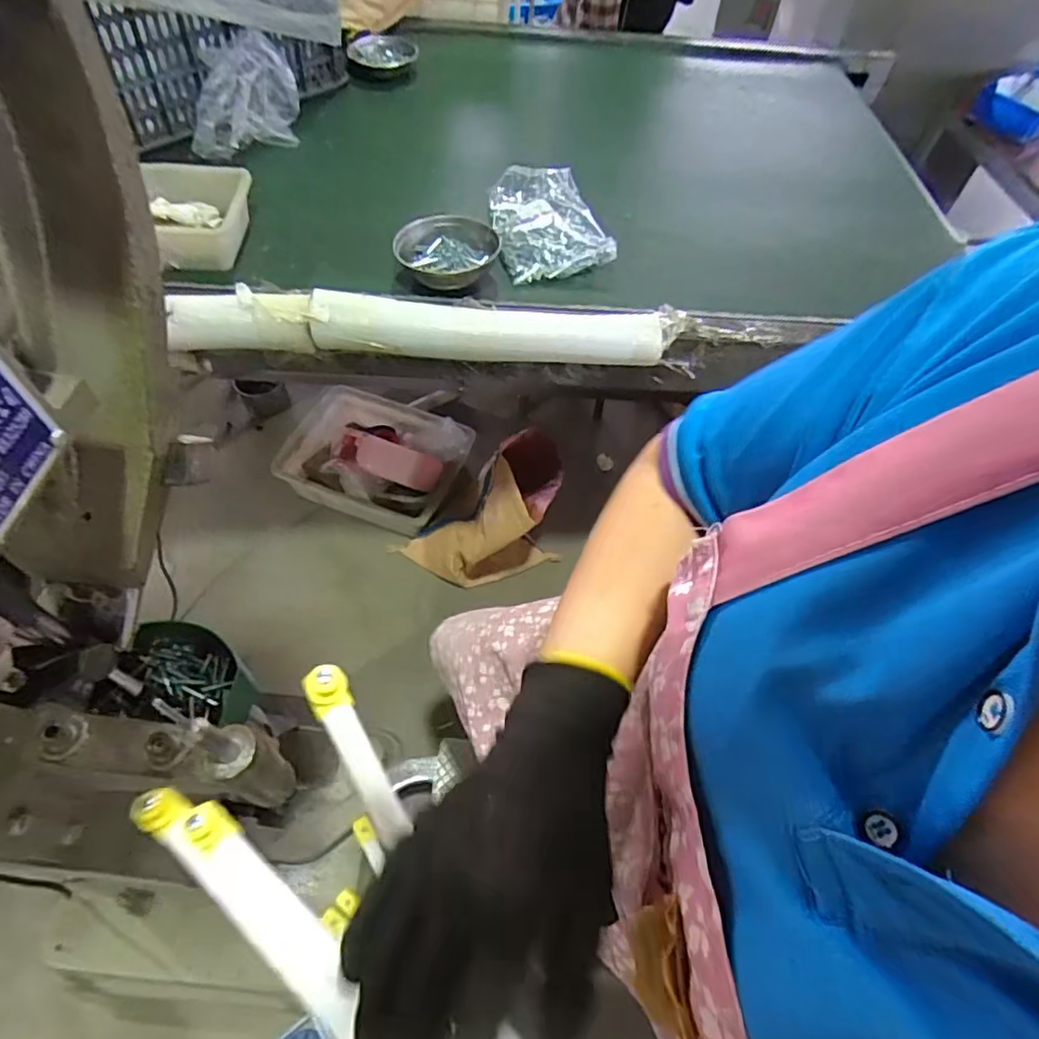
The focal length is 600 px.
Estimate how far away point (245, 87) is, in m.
0.964
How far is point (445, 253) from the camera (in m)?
0.865
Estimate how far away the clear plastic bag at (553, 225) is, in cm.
98.1
